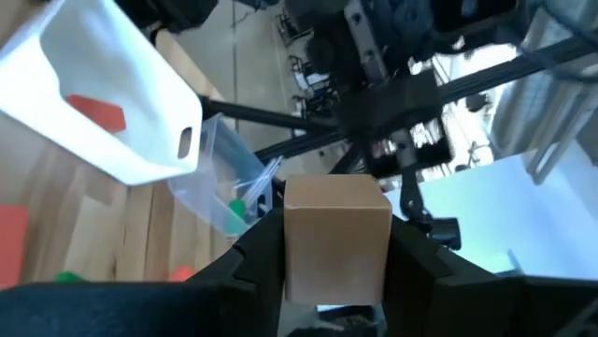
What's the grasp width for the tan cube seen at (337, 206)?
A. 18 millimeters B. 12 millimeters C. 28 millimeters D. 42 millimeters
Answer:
C
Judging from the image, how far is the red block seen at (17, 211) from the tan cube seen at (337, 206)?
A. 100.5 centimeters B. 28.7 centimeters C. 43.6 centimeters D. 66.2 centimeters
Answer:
B
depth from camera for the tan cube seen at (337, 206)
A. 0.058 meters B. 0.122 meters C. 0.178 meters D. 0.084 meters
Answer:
D
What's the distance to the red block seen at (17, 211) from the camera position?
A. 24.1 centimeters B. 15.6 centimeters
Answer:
A
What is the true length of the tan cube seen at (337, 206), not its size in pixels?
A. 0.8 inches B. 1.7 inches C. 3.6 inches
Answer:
B
